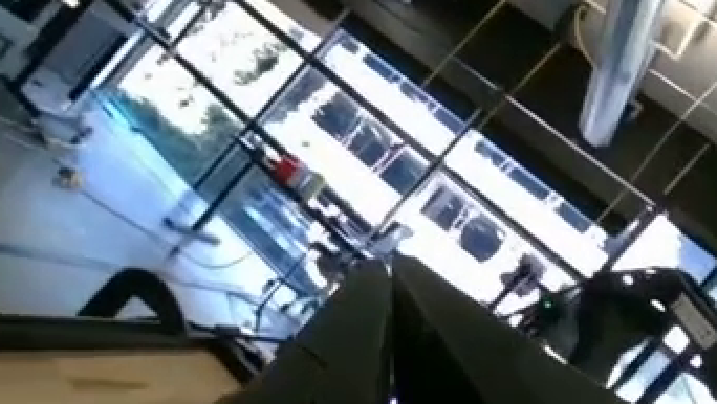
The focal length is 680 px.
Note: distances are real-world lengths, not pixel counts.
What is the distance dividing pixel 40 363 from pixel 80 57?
4608 mm

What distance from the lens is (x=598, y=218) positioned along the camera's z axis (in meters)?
4.571

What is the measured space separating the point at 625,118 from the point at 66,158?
3778 millimetres

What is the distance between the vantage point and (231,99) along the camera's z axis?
16.119ft

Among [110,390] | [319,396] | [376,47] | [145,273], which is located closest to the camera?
[319,396]

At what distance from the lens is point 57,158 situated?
429.6cm

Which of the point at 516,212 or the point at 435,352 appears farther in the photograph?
the point at 516,212

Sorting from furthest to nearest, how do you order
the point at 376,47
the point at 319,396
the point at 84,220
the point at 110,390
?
the point at 376,47 → the point at 84,220 → the point at 110,390 → the point at 319,396

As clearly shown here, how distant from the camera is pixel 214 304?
4.063m

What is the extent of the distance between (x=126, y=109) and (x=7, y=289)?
2721mm

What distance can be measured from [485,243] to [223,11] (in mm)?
2589

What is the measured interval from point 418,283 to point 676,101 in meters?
5.042

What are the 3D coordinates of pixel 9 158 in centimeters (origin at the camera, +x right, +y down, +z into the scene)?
(-195.7, -24.7, 371.5)

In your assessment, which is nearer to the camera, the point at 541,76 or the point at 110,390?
the point at 110,390

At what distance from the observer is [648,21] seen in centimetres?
278.7

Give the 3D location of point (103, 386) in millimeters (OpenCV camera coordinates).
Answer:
(-215, 155, 570)

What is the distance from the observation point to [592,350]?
2.634 feet

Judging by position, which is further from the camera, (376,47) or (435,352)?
(376,47)

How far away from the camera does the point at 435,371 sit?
0.079m

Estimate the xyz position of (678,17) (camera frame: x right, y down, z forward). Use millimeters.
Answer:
(1850, -1072, 3940)

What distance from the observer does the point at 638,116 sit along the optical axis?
4695mm

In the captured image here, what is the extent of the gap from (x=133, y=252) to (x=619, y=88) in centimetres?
285.4

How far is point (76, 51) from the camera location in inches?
181.15
